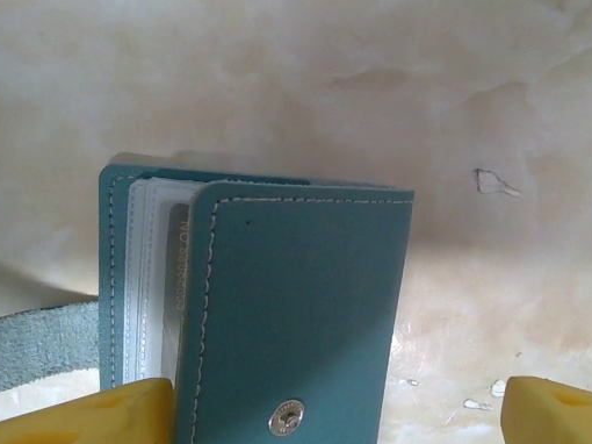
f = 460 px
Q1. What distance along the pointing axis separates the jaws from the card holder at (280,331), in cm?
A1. 0.9 cm more.

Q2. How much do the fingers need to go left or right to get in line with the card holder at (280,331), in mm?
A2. Best guess: 13 mm to the left.

